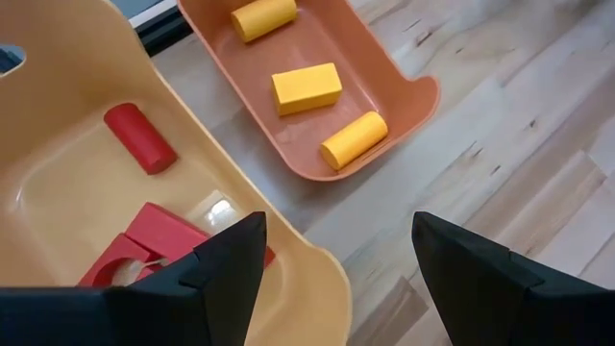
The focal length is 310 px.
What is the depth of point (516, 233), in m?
0.322
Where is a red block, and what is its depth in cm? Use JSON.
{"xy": [129, 124], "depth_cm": 25.4}
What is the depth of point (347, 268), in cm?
28.9
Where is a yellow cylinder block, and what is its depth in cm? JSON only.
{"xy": [270, 17], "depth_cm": 30.0}
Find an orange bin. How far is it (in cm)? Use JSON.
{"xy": [328, 37], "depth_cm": 32.4}
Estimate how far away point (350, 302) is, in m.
0.166
